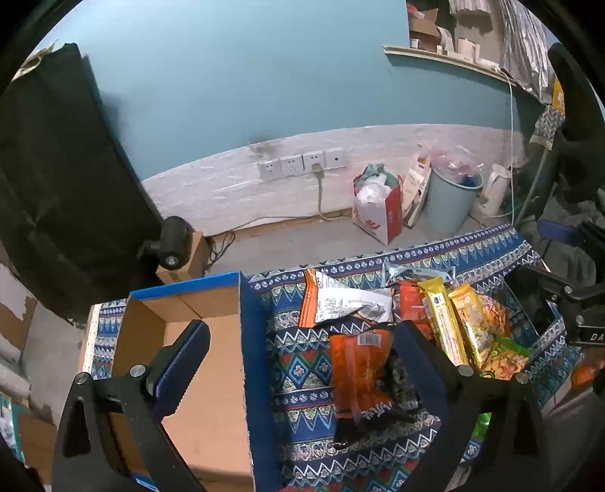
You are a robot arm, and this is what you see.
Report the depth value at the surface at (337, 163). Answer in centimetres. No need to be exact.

85 cm

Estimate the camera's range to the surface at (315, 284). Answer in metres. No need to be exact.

0.33 m

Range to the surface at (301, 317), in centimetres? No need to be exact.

31 cm

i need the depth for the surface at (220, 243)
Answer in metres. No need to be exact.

1.04 m

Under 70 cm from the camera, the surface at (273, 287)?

Yes

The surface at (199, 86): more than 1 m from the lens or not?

No

